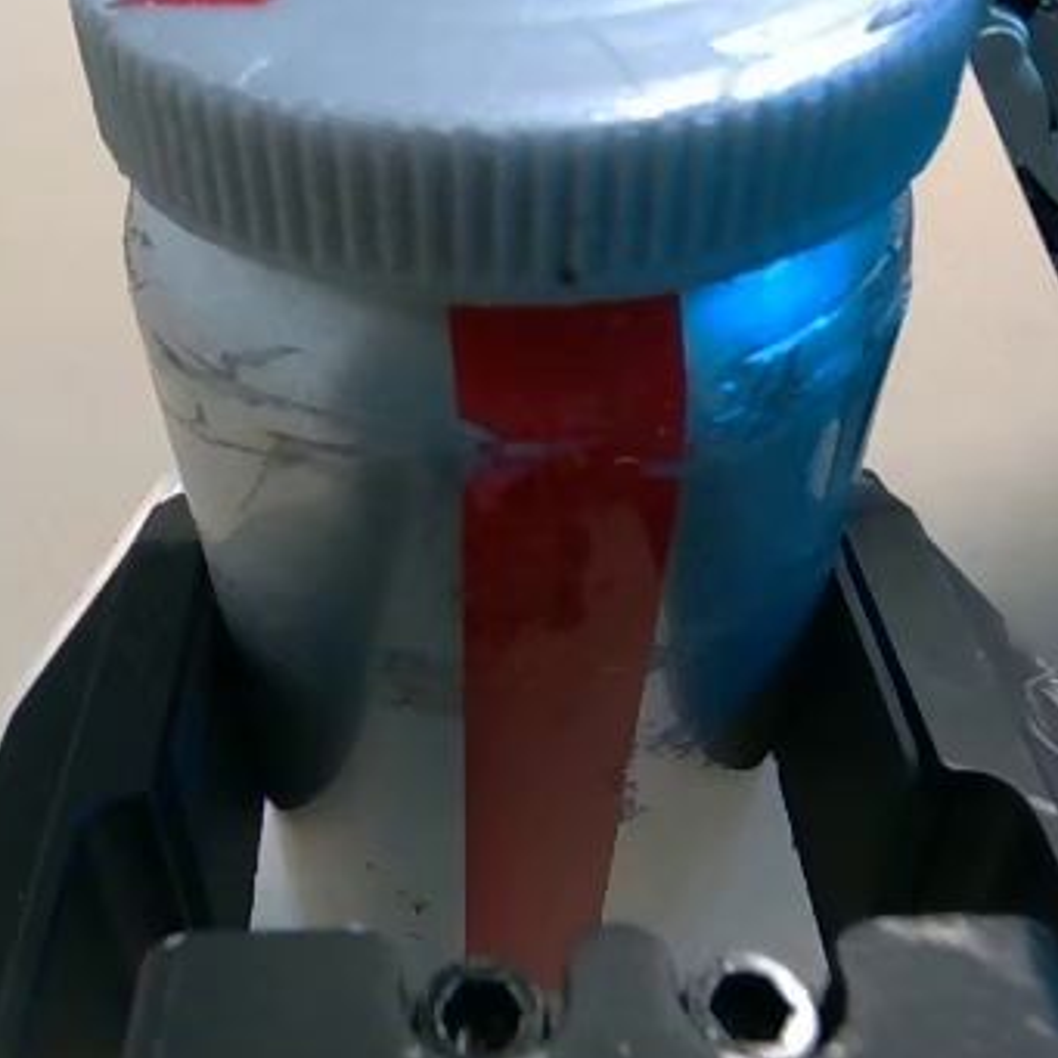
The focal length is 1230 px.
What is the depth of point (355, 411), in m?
0.070
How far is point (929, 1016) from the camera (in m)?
0.061
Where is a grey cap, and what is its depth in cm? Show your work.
Position in the image: (488, 26)
Edge pixels: (79, 29), (972, 29)
Size in the image = 972 - 79 = 893 px
Physical size ~ 4.8 cm
Depth = focal length * physical size / size in the image = 1230 * 4.8 / 893 = 6.6 cm
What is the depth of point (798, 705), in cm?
9.9
